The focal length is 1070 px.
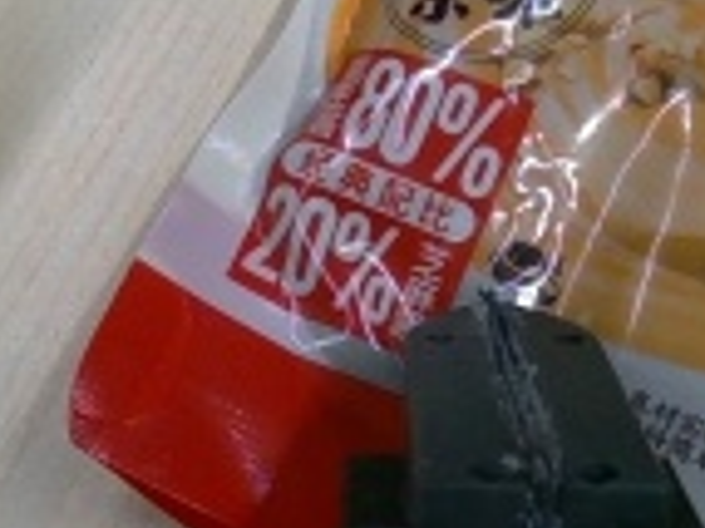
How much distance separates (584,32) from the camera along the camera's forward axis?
0.365 feet

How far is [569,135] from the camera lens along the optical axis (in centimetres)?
10.9

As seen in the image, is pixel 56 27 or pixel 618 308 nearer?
pixel 618 308

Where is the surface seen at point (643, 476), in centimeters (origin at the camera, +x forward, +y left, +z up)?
(7.3, -2.0, -1.5)

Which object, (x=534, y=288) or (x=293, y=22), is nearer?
(x=534, y=288)

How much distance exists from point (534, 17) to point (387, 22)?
0.052 ft

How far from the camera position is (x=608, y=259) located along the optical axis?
0.104 m

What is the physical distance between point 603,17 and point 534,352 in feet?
0.138

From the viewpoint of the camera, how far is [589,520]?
73mm

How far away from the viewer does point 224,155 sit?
4.71 inches

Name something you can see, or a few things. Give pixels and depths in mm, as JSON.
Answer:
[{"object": "sauce pouch", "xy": [682, 160], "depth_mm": 107}]

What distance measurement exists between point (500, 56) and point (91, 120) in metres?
0.047

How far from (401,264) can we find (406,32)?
2.8cm

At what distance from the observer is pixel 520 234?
102mm

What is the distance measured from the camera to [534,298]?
0.318 ft

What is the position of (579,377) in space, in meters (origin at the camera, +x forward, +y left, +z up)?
(0.084, -0.018, -0.009)

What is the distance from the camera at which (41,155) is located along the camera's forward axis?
0.123m
